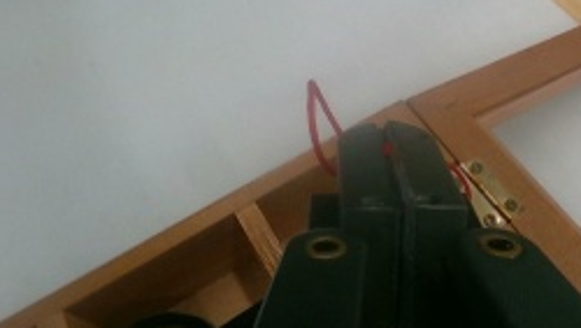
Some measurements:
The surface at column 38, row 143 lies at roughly 24.0 centimetres from the camera.
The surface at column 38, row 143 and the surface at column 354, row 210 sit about 20.2 centimetres from each other.
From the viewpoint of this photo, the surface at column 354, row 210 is 8.2 centimetres away.
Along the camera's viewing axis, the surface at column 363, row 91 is 24.1 centimetres out.
